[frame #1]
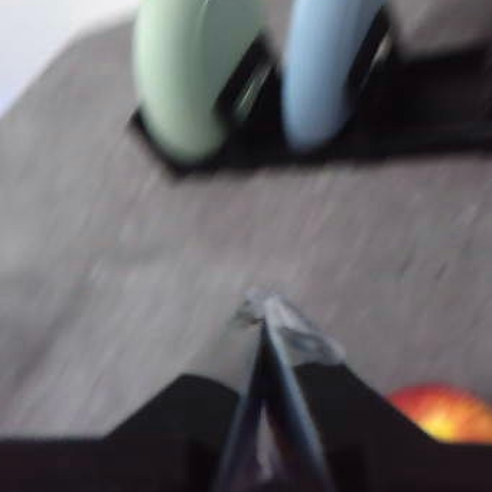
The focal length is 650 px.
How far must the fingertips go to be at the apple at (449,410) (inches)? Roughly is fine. 7 in.
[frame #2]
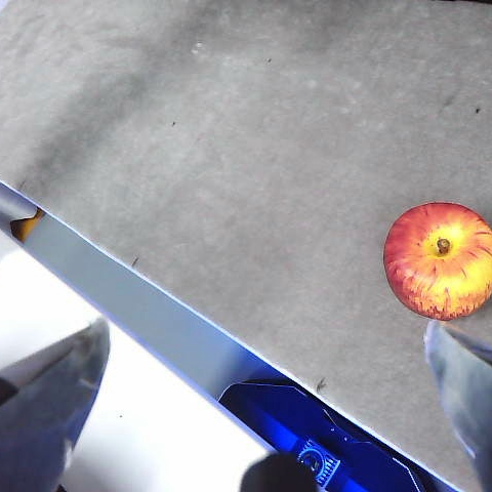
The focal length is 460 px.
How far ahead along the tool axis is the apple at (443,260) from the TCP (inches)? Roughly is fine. 5 in.
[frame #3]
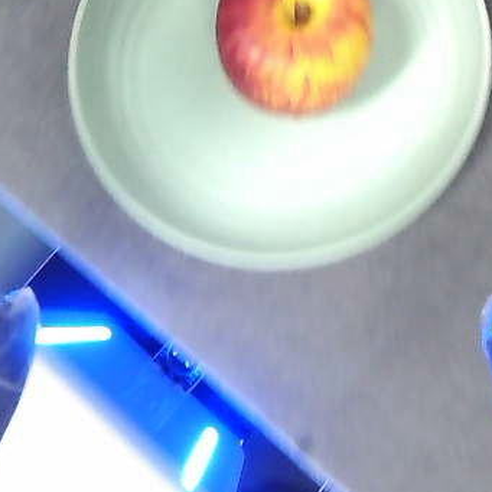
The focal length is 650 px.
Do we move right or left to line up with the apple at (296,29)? Right.
